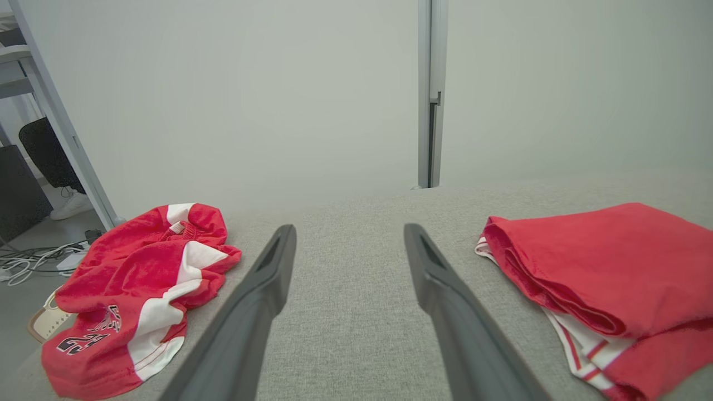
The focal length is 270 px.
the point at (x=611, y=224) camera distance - 0.26 meters
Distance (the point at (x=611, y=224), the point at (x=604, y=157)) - 0.73 meters
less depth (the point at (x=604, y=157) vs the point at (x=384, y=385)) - the point at (x=384, y=385)
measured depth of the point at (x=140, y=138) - 0.75 meters
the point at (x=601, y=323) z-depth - 0.18 meters
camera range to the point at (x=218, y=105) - 0.72 meters
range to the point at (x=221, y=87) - 0.70 meters
